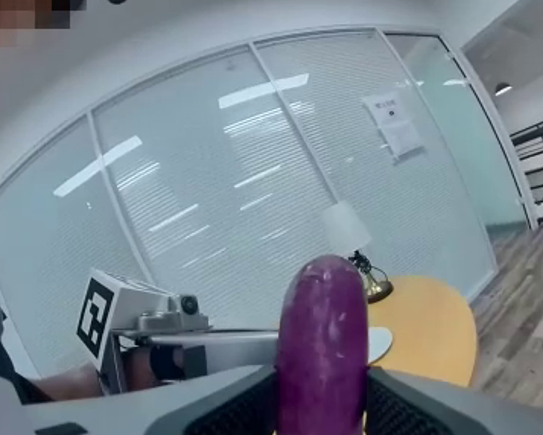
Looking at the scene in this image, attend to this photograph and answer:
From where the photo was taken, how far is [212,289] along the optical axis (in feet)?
3.794

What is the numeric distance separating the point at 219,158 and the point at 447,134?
70.89 inches

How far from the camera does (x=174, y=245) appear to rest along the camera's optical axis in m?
1.186

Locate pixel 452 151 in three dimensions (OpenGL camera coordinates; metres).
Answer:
(1.416, 0.602, -1.497)

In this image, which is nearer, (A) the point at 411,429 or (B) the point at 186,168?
(A) the point at 411,429

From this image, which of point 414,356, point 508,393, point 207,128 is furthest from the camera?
point 207,128

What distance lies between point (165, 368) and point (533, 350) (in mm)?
1546

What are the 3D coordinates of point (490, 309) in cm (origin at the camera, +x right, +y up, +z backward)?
(148.9, -59.6, -104.2)

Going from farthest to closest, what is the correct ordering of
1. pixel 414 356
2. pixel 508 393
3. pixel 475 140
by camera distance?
pixel 475 140 → pixel 508 393 → pixel 414 356

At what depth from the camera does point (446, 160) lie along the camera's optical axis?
4.778 ft

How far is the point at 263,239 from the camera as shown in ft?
4.016

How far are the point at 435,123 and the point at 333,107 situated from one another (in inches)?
34.84

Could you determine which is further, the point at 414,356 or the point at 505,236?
the point at 505,236

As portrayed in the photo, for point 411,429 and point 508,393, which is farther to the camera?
point 508,393

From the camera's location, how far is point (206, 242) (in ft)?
3.938

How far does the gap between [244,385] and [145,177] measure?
53.98 inches

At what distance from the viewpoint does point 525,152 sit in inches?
72.14

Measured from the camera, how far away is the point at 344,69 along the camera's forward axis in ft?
4.930

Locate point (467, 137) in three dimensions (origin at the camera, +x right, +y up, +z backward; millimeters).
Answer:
(1713, 816, -1601)

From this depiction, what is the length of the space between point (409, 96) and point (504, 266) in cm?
167.7

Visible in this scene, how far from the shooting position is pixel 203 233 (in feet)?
3.963

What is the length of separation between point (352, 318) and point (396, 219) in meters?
1.428

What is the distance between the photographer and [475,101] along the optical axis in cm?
170.6
